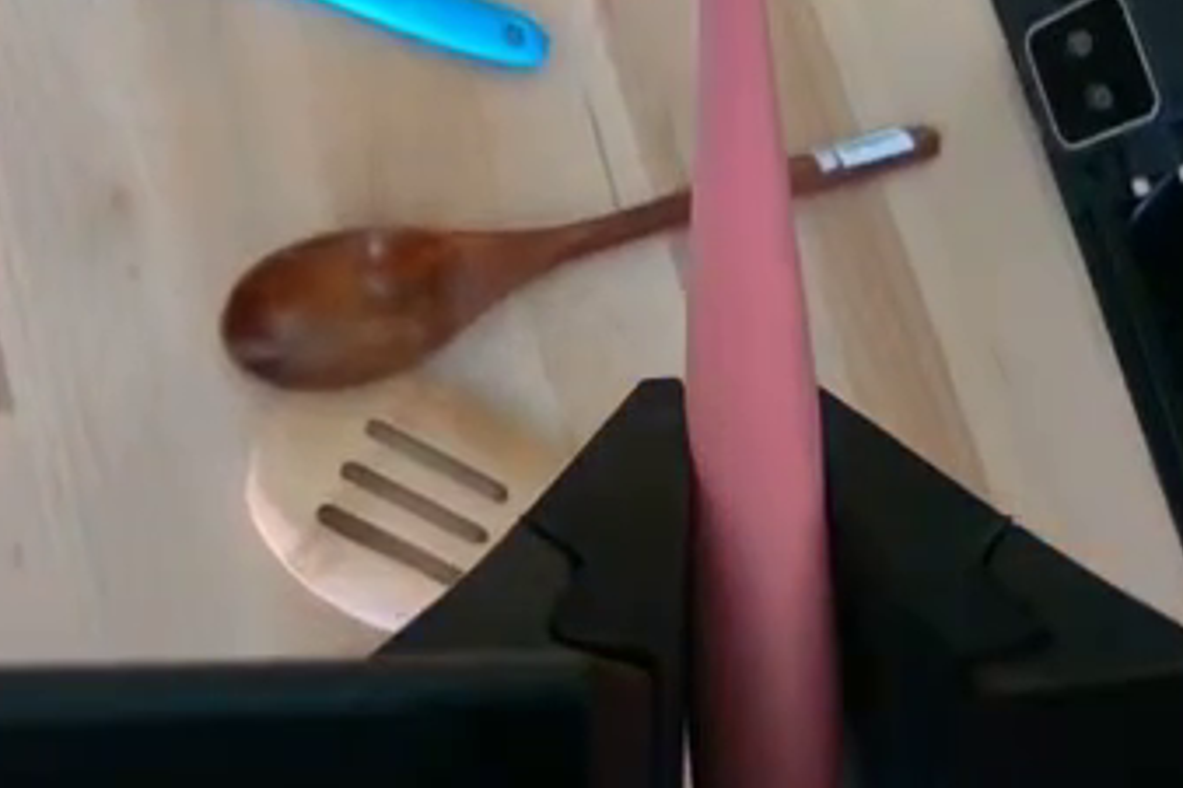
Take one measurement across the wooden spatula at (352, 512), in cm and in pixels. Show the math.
Physical span ≈ 6.1 cm
Opposite edges: (294, 576), (460, 395)
Span in the image = √((460 − 294)² + (576 − 395)²) = 246 px
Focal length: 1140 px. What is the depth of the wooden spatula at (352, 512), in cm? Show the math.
Depth = focal length × physical span / span in the image = 1140 × 6.1 / 246 = 28.3 cm
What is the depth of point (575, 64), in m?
0.34
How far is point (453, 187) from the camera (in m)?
0.32
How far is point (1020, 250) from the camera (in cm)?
37.1
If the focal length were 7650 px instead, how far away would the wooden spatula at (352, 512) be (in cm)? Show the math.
Depth = focal length × physical span / span in the image = 7650 × 6.1 / 246 = 189.7 cm
